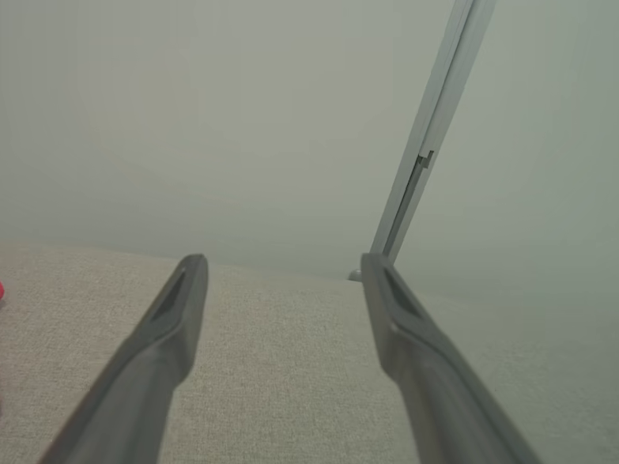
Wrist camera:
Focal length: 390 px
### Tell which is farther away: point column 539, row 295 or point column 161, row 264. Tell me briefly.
Probably point column 539, row 295.

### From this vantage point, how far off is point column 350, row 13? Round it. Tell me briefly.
It's 24 in away.

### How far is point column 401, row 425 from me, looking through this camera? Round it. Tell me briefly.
Maybe 11 in.

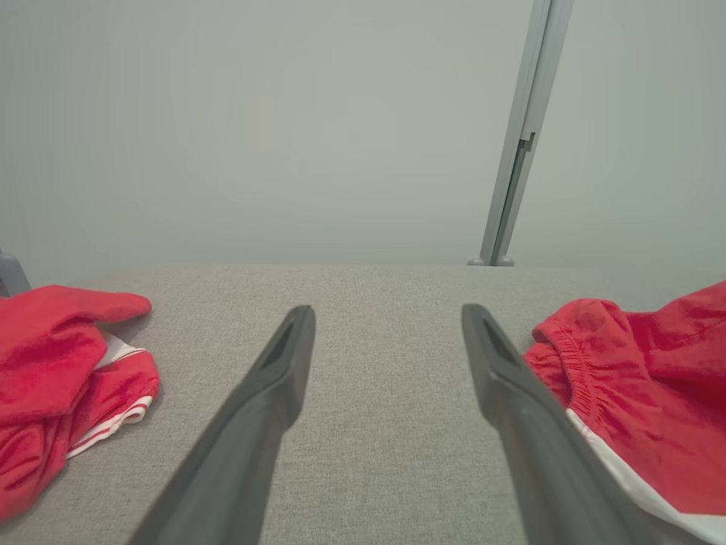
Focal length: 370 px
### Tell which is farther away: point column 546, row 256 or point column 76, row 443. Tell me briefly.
Probably point column 546, row 256.

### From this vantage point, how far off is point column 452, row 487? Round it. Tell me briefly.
It's 9 in away.

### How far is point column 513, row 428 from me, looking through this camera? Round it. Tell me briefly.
Maybe 3 in.

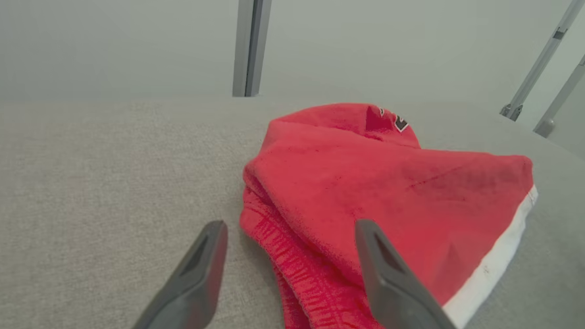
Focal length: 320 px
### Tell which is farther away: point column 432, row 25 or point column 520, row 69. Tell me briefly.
Probably point column 520, row 69.

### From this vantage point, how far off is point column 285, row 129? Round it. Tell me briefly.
It's 9 in away.

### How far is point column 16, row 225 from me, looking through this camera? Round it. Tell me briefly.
Maybe 7 in.

